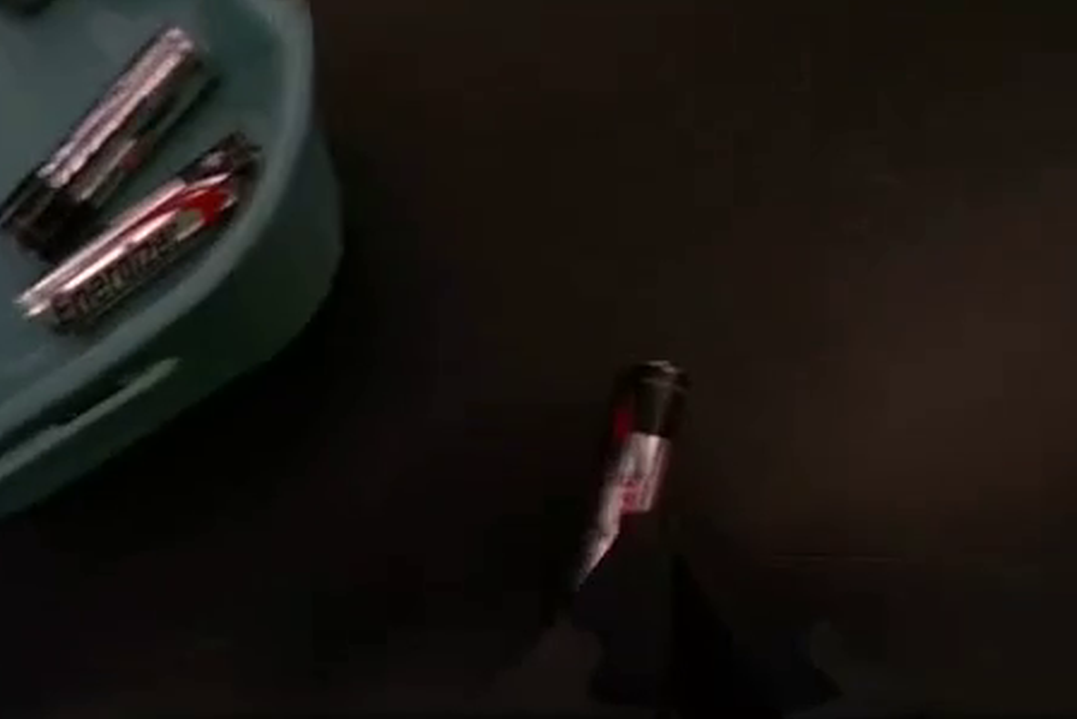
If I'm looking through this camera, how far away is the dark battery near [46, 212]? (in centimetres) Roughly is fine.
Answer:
about 13 cm
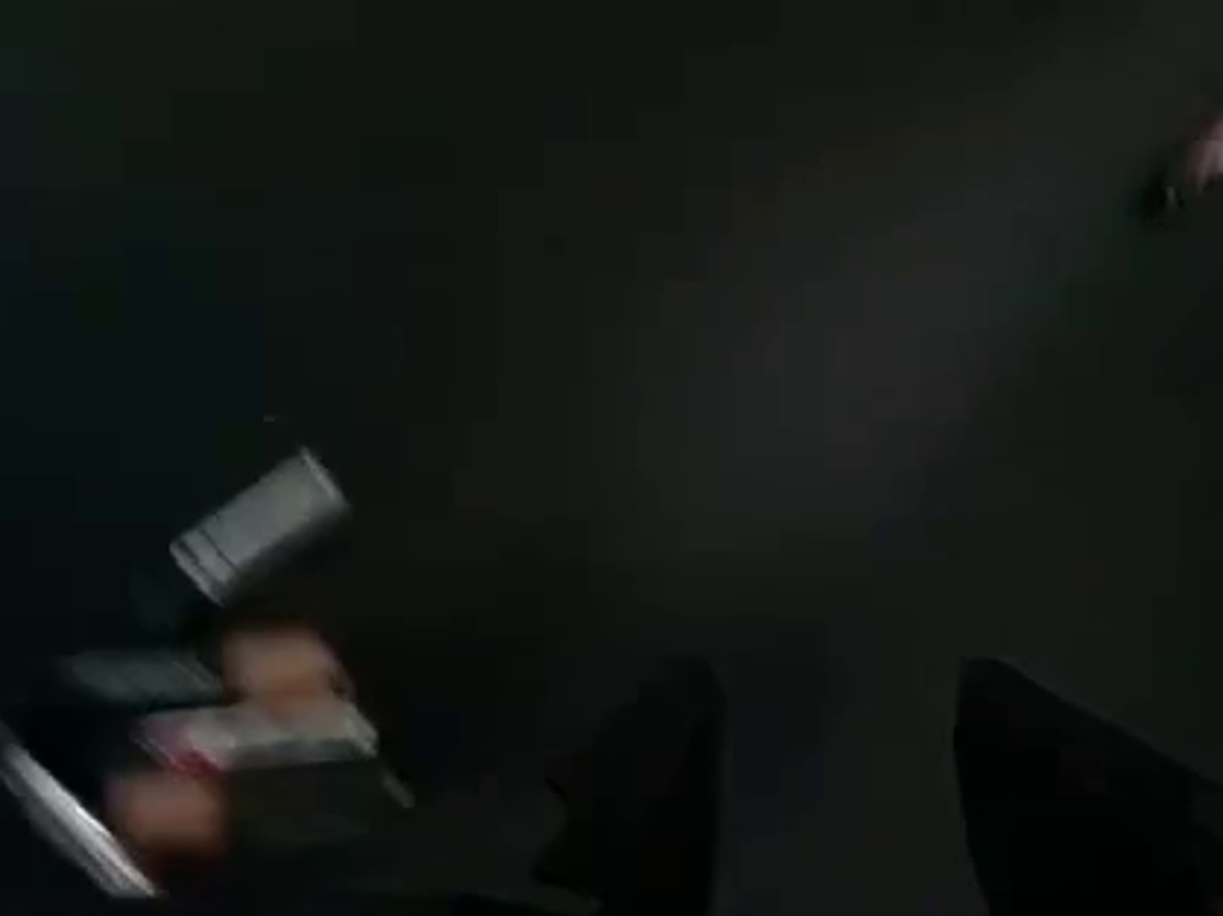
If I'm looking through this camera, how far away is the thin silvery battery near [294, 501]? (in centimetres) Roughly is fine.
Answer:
about 20 cm
